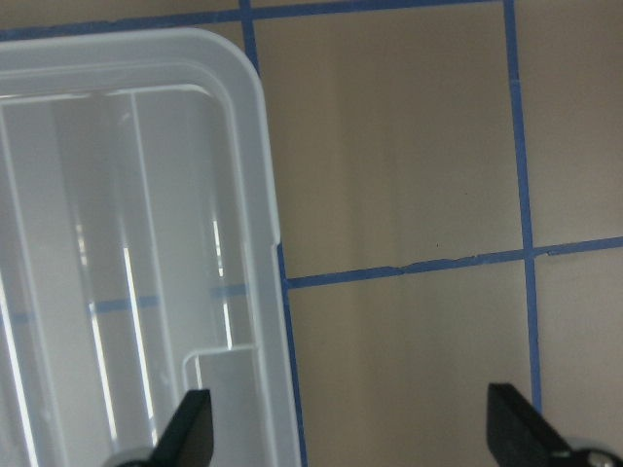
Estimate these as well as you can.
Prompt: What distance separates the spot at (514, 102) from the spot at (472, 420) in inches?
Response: 12.2

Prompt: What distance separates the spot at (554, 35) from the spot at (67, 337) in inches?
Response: 20.5

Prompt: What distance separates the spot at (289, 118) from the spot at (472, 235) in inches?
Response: 8.0

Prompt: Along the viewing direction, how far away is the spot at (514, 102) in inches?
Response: 16.4

